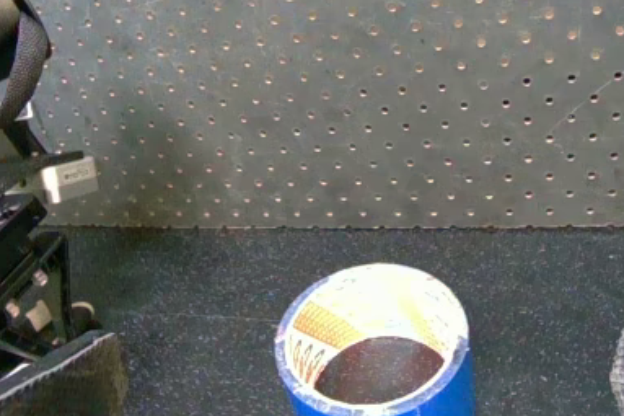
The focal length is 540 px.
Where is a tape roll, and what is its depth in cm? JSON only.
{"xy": [373, 330], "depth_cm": 30.0}
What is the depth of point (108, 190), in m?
0.440
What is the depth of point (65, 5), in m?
0.374
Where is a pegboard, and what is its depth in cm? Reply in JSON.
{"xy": [540, 49], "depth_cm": 31.0}
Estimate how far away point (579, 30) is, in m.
0.300
